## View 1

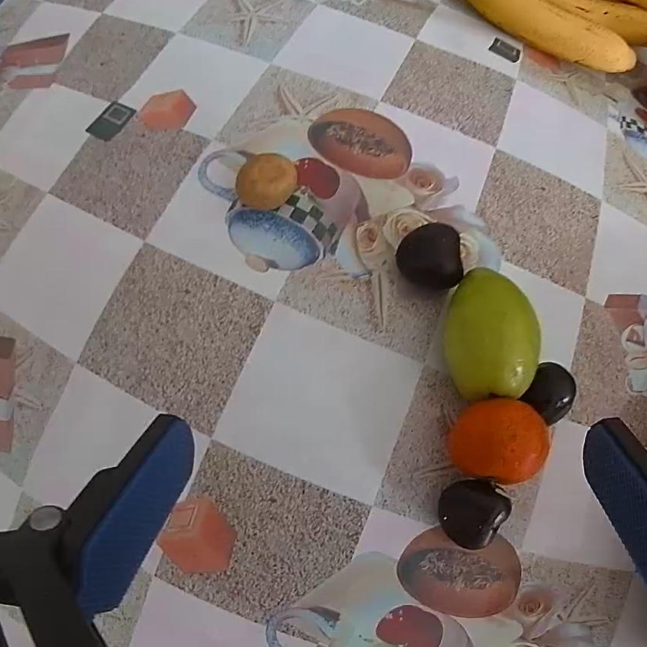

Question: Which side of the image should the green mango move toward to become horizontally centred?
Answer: Left.

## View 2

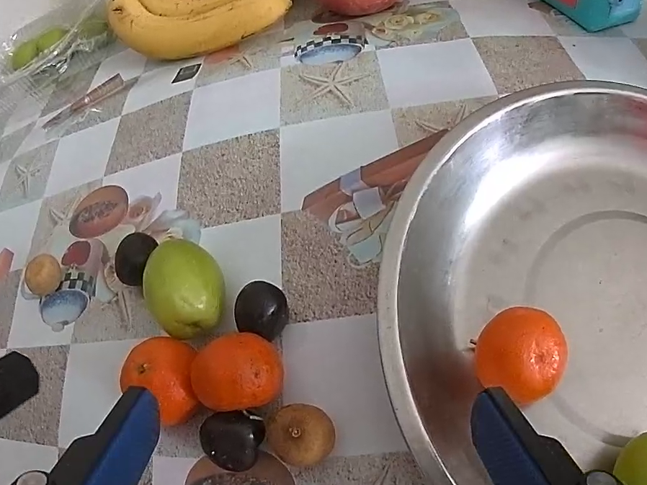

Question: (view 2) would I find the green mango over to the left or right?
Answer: Left.

